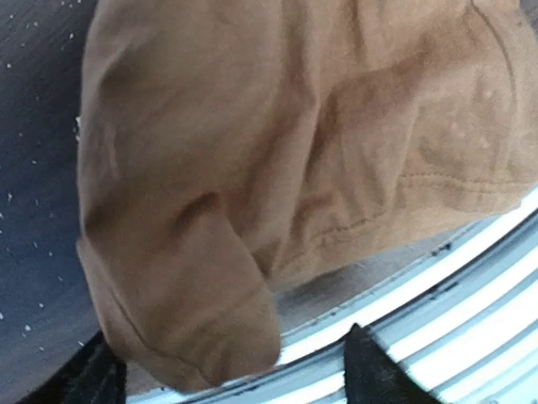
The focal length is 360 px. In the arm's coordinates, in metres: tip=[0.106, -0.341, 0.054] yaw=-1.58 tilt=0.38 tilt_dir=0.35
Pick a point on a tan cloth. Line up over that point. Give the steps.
Tan cloth: pixel (321, 90)
Where the gripper would land: (234, 342)
Offset right in the picture ≈ 0.024 m
Offset up in the picture ≈ 0.072 m
Picture right, in the arm's axes = (cos(yaw), sin(yaw)) = (cos(-1.58), sin(-1.58)) = (-0.009, -1.000)
Picture up, in the arm's axes = (-sin(yaw), cos(yaw)) = (1.000, -0.009)
Move = offset right · picture right + offset up · picture up = 0.024 · (-0.009, -1.000) + 0.072 · (1.000, -0.009) = (0.072, -0.025) m
New position = tip + move = (0.106, -0.341) + (0.072, -0.025) = (0.178, -0.366) m
Length of the move = √(0.072² + (-0.025)²) = 0.076 m
Lined up already (within 0.02 m)? 0.076 ≥ 0.02, so no
